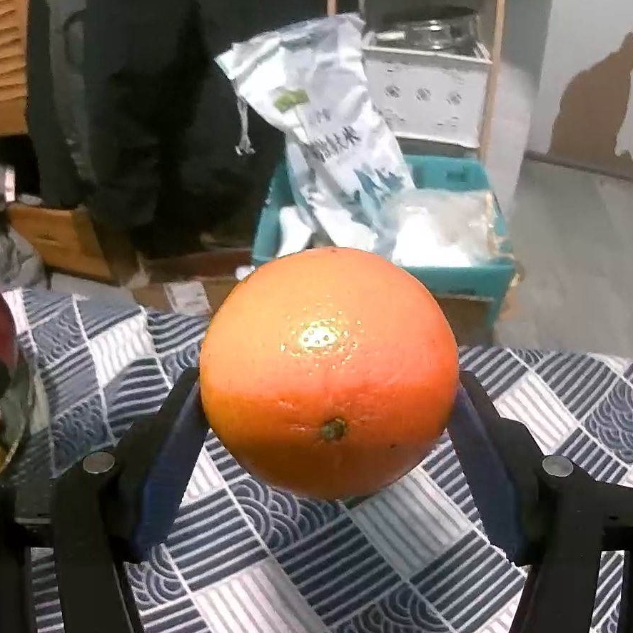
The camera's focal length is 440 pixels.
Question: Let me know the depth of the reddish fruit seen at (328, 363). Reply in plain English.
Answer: Relative to the camera, the reddish fruit seen at (328, 363) sits at a depth of 8.8 cm.

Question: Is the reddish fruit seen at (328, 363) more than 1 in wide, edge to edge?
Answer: Yes

